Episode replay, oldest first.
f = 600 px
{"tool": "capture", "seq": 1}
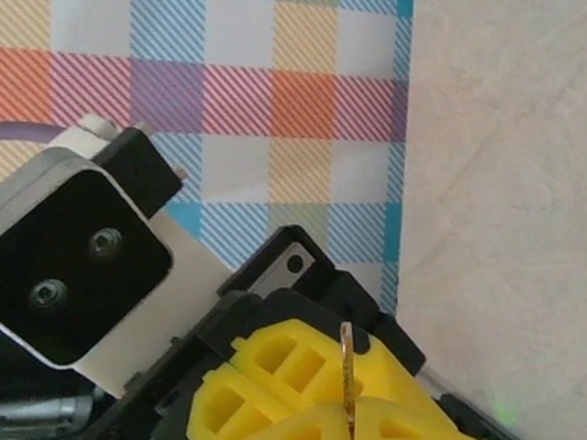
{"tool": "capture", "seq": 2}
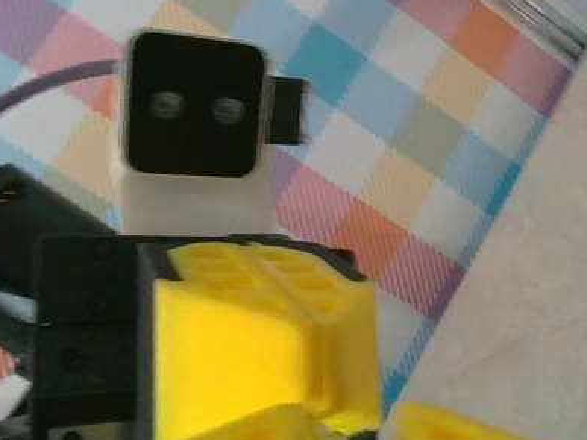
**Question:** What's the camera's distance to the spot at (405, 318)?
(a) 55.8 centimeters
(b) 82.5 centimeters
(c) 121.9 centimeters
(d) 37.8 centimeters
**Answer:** (b) 82.5 centimeters

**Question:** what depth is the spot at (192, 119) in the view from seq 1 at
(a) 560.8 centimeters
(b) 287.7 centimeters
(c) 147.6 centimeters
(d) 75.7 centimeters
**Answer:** (d) 75.7 centimeters

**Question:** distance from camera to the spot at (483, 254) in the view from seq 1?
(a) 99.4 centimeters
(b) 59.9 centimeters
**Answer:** (b) 59.9 centimeters

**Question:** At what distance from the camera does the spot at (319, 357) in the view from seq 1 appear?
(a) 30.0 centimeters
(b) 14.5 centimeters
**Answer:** (b) 14.5 centimeters

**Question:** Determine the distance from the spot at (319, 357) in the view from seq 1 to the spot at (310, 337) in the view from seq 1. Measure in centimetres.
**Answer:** 0.6 centimeters

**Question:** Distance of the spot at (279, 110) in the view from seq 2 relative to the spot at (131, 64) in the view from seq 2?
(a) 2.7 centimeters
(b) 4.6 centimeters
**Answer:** (b) 4.6 centimeters

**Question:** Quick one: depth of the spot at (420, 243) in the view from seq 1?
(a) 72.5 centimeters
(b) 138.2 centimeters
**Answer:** (a) 72.5 centimeters

